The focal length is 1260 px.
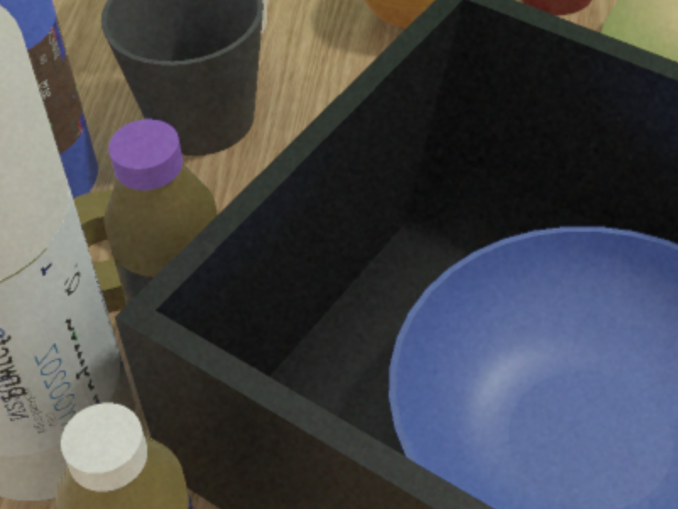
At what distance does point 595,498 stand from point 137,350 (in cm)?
21.7

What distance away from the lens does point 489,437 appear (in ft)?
1.961

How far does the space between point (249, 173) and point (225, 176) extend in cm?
1.4

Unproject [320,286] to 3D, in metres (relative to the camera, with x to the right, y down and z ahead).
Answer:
(-0.009, 0.016, 0.637)

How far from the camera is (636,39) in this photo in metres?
0.761

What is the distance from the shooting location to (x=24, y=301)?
1.633 ft

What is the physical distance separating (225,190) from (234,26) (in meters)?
0.100

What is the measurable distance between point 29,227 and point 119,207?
0.079 metres

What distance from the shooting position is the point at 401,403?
57.0cm

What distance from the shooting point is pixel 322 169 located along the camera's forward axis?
58.3 cm

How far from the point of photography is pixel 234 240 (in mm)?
543

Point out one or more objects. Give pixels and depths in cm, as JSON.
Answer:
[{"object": "bowl", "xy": [609, 398], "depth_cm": 60.9}, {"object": "cup", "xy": [185, 29], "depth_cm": 75.1}]

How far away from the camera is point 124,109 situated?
0.770 m

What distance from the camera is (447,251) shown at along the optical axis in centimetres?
67.9

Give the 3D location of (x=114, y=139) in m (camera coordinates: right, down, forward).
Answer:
(-0.097, -0.050, 0.542)
